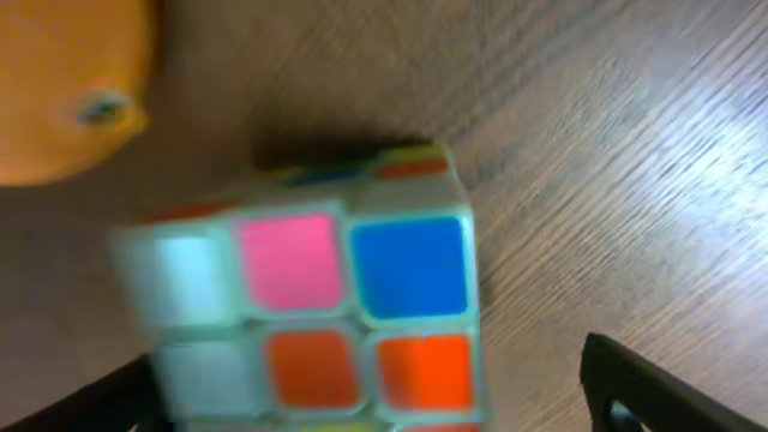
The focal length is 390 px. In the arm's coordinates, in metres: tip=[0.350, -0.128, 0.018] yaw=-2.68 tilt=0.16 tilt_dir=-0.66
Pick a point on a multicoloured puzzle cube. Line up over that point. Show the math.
Multicoloured puzzle cube: pixel (303, 280)
Spot straight below the gripper: (387, 298)
Error right in the picture ≈ -0.010 m
Error up in the picture ≈ 0.034 m
Picture right, in the arm's axes = (cos(yaw), sin(yaw)) = (cos(-2.68), sin(-2.68)) = (-0.895, -0.445)
Picture up, in the arm's axes = (-sin(yaw), cos(yaw)) = (0.445, -0.895)
Move = error right * picture right + error up * picture up = -0.010 * (-0.895, -0.445) + 0.034 * (0.445, -0.895) = (0.024, -0.026) m
Target = tip + move = (0.350, -0.128) + (0.024, -0.026) = (0.374, -0.154) m
Length of the move = sqrt(0.024^2 + (-0.026)^2) = 0.035 m
Lined up already (within 0.02 m)? 0.035 >= 0.02, so no
